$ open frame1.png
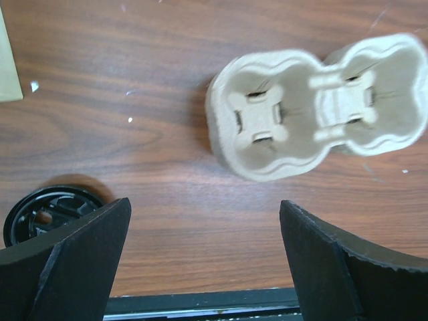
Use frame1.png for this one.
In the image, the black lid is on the left.
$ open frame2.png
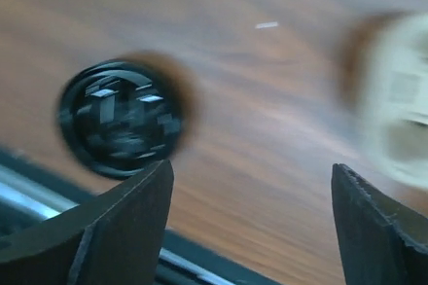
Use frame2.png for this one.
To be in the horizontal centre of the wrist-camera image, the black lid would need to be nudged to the right.
